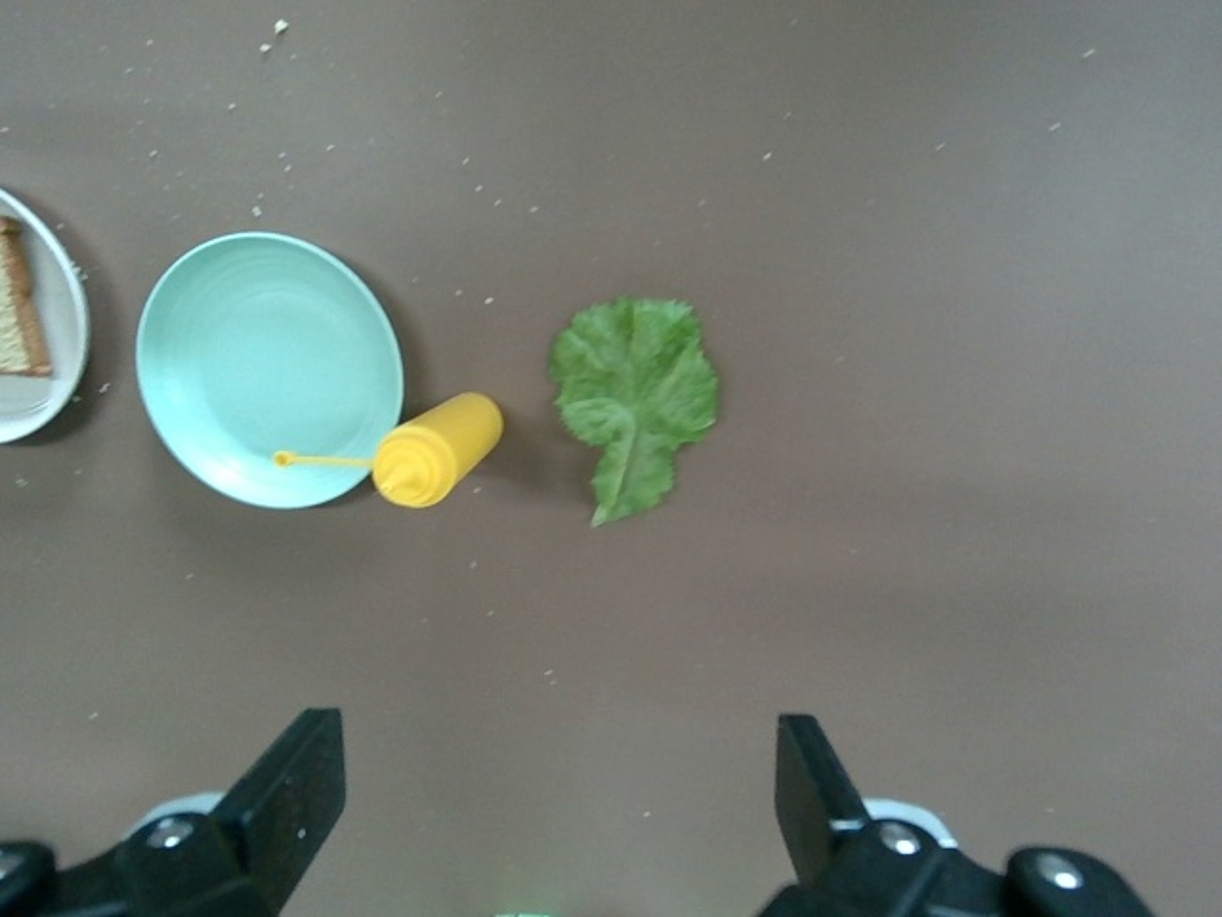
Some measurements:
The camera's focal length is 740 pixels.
Operator: Hey, can you tell me if the green lettuce leaf is wider than 5.5 inches? Write 1 for yes and 0 for no.
Robot: 0
Operator: With respect to the mint-green plate seen at (264, 342), what is the relative position of the green lettuce leaf seen at (634, 377) along the camera's left/right, up/down and forward/back axes?
Robot: Right by 10.8 inches, then down by 1.1 inches, then back by 0.8 inches.
Operator: Which side is the yellow squeeze bottle on compared to the green lettuce leaf in the image, right or left?
Robot: Left.
